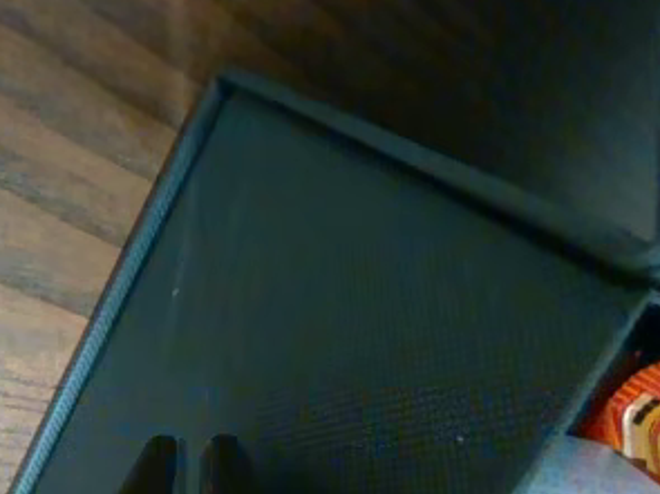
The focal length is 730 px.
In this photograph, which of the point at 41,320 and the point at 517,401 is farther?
the point at 41,320

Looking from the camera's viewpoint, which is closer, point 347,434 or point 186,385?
point 347,434

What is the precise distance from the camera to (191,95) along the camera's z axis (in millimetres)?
125

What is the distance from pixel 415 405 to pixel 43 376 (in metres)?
0.082

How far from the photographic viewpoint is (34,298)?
0.405 feet

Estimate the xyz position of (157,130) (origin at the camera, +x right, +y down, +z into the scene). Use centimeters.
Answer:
(-3.0, -2.0, 12.4)

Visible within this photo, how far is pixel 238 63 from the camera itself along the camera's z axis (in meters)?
0.127

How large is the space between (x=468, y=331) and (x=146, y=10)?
74 millimetres

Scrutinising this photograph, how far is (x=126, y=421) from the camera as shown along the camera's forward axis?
120mm

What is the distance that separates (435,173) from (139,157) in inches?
2.41

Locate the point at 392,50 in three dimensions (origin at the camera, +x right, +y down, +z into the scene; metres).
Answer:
(0.012, -0.039, 0.146)

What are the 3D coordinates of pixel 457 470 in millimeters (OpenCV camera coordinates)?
(12, 21, 73)

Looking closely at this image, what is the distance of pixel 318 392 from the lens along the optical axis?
3.49 inches

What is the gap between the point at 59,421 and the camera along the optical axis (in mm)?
134

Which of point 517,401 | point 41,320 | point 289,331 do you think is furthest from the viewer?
point 41,320

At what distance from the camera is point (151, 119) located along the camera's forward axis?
0.122m

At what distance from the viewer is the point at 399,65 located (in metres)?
0.149

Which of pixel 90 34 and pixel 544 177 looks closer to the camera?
pixel 90 34

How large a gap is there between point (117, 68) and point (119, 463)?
0.066m

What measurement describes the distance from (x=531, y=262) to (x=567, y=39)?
11.7cm

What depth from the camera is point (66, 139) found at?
11.5 cm

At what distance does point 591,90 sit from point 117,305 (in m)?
0.124

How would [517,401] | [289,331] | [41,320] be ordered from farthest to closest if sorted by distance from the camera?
[41,320] > [289,331] > [517,401]
